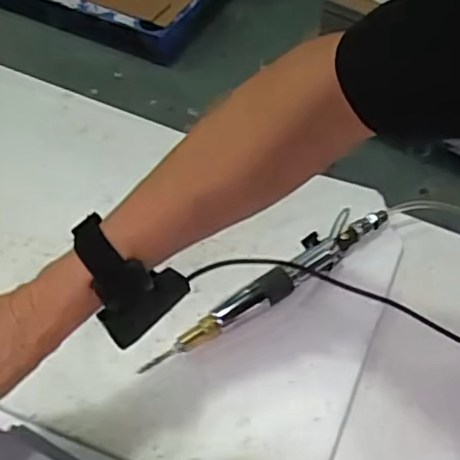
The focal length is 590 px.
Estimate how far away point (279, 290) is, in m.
0.60
